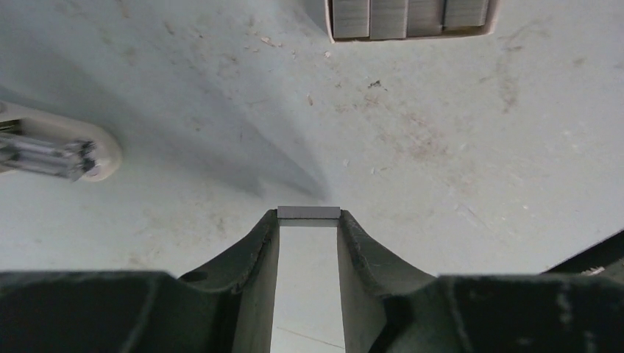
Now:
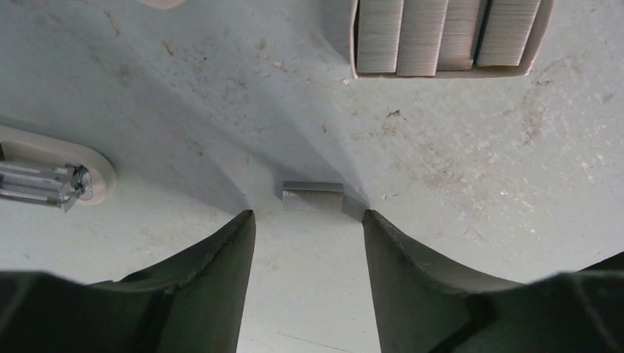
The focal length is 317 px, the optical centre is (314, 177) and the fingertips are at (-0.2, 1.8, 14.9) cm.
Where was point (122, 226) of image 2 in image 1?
[125, 207]
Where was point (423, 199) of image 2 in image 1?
[411, 173]
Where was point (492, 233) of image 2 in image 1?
[484, 210]
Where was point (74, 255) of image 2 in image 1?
[80, 239]
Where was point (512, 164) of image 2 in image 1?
[495, 133]
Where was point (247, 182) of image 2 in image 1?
[241, 159]
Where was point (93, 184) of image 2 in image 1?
[99, 160]
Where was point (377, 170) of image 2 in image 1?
[364, 143]
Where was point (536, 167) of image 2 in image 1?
[520, 136]
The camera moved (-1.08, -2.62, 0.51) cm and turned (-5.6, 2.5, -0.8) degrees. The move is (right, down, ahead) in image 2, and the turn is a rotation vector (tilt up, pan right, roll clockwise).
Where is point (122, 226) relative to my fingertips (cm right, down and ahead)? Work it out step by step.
Match in image 1: (125, 207)
Lens distortion: small
Without the rotation = (125, 207) rotated by (5.6, -2.5, 0.8) degrees = (106, 174)
Shift in y = 174 - 226 = -52 px
Pixels from centre = 174 - 177 = -3 px
Depth = (focal length * move down - pixels from centre * move ahead) / shift = (317 * (-2.62) - (-3) * 0.51) / (-52) = (-830.54 - (-1.53)) / (-52) = -829.01 / (-52) = 15.9 cm
Right of the camera = (x - centre x) * depth / focal length = (122 - 314) * 15.9 / 317 = -9.6 cm
Down from the camera = (y - centre y) * depth / focal length = (226 - 177) * 15.9 / 317 = 2.5 cm
Offset = (right, down, depth) - fingertips = (-9.6, 2.5, 15.9) - (-0.2, 1.8, 14.9) = (-9.4, 0.7, 1.0) cm
Between the fingers? no
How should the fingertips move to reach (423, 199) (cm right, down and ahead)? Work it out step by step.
Match in image 1: (411, 173)
Lens distortion: small
Without the rotation = (411, 173) rotated by (5.6, -2.5, 0.8) degrees = (397, 143)
Shift in y = 143 - 199 = -56 px
Pixels from centre = 143 - 177 = -34 px
Depth = (focal length * move down - pixels from centre * move ahead) / shift = (317 * (-2.62) - (-34) * 0.51) / (-56) = (-830.54 - (-17.34)) / (-56) = -813.2 / (-56) = 14.5 cm
Right of the camera = (x - centre x) * depth / focal length = (423 - 314) * 14.5 / 317 = 5.0 cm
Down from the camera = (y - centre y) * depth / focal length = (199 - 177) * 14.5 / 317 = 1.0 cm
Offset = (right, down, depth) - fingertips = (5.0, 1.0, 14.5) - (-0.2, 1.8, 14.9) = (5.2, -0.8, -0.4) cm
Between the fingers? no
